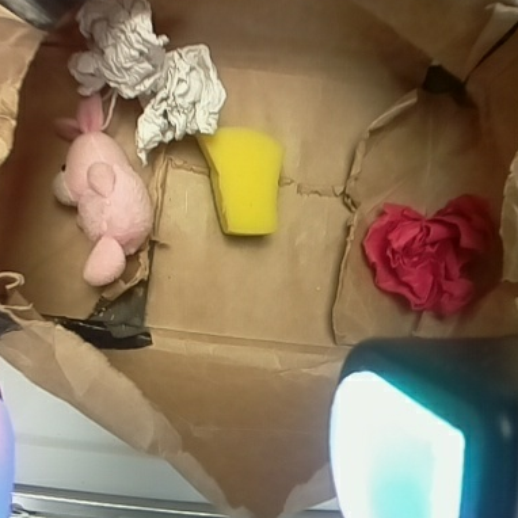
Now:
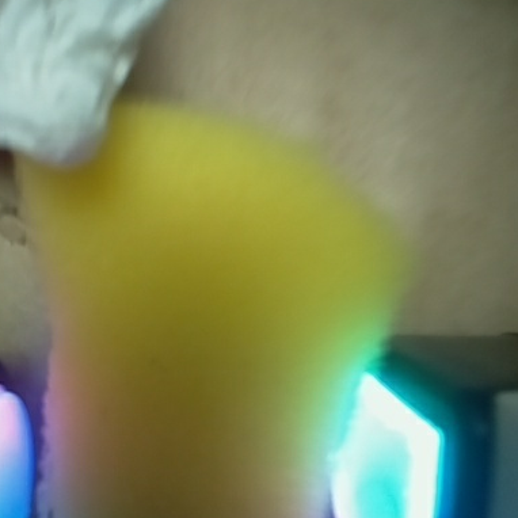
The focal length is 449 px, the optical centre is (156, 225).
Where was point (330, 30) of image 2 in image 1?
[263, 95]
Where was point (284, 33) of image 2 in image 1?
[250, 99]
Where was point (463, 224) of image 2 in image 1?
[312, 143]
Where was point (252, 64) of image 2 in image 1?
[243, 109]
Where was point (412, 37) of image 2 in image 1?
[288, 92]
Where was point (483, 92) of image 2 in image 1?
[313, 103]
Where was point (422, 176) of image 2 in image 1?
[297, 132]
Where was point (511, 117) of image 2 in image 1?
[324, 109]
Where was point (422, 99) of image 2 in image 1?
[294, 110]
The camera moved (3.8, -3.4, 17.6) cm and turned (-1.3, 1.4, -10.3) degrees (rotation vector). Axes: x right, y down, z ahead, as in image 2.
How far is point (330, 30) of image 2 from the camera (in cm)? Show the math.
In image 1: (263, 95)
Lens distortion: small
Without the rotation = (263, 95) rotated by (1.3, -1.4, 10.3) degrees = (275, 105)
Parallax in y = 105 - 30 = 75 px
Pixels from centre = 105 - 225 = -120 px
Depth = (focal length × move down - pixels from centre × move ahead) / parallax = (449 × (-3.4) - (-120) × 17.6) / 75 = (-1526.6 - (-2112)) / 75 = 585.4 / 75 = 7.8 cm
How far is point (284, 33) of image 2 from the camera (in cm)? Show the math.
In image 1: (250, 99)
Lens distortion: small
Without the rotation = (250, 99) rotated by (1.3, -1.4, 10.3) degrees = (261, 107)
Parallax in y = 107 - 33 = 74 px
Pixels from centre = 107 - 225 = -118 px
Depth = (focal length × move down - pixels from centre × move ahead) / parallax = (449 × (-3.4) - (-118) × 17.6) / 74 = (-1526.6 - (-2076.8)) / 74 = 550.2 / 74 = 7.4 cm
